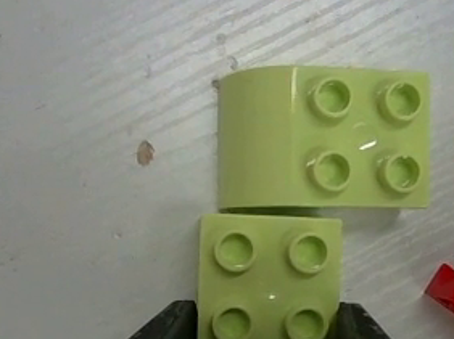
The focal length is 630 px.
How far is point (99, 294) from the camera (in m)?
0.152
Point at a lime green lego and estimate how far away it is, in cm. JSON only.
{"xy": [309, 135], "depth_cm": 14.1}
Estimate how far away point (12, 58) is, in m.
0.147
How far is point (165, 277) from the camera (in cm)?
15.4
